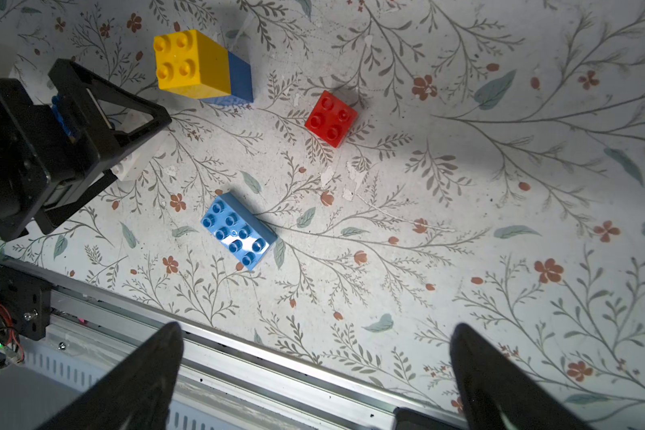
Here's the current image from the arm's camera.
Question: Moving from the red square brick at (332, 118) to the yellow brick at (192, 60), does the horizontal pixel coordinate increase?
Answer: no

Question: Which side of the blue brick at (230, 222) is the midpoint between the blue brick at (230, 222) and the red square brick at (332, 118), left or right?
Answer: right

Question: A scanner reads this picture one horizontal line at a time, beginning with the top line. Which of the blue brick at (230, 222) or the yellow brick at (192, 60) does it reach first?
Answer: the yellow brick

